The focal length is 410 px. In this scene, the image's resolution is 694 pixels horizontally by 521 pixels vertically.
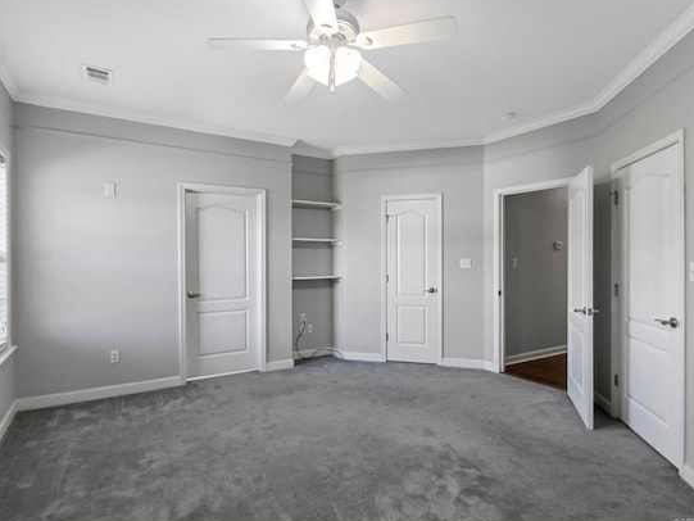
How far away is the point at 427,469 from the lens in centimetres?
250

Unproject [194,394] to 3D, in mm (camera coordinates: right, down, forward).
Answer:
(-1424, 1245, 3728)

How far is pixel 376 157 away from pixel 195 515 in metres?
4.06

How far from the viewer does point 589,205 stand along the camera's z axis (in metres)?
3.15

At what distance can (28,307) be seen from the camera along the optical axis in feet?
10.7

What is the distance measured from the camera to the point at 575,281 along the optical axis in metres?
3.54

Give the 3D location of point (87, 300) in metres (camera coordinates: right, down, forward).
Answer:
(-2.30, 0.36, 3.50)

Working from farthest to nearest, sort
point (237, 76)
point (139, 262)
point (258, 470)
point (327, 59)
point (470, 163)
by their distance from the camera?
point (470, 163)
point (139, 262)
point (237, 76)
point (258, 470)
point (327, 59)

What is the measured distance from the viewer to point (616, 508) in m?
2.17

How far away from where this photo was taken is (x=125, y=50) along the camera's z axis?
2.57 meters

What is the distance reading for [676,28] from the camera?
2.43m

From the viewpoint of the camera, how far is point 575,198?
139 inches

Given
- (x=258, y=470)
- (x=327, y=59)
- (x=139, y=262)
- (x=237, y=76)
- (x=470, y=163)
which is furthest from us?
(x=470, y=163)

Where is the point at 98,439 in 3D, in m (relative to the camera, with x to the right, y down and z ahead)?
(-1.75, 1.26, 2.79)

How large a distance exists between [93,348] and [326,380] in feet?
7.27

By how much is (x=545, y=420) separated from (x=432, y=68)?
2.80 m

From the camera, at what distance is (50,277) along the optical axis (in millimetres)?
3339

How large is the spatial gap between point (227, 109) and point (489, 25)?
7.53 feet

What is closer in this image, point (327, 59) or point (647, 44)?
point (327, 59)

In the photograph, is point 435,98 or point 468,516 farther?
point 435,98

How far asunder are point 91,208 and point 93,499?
2411 millimetres

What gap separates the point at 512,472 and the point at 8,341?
3721mm

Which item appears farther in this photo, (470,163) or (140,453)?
(470,163)
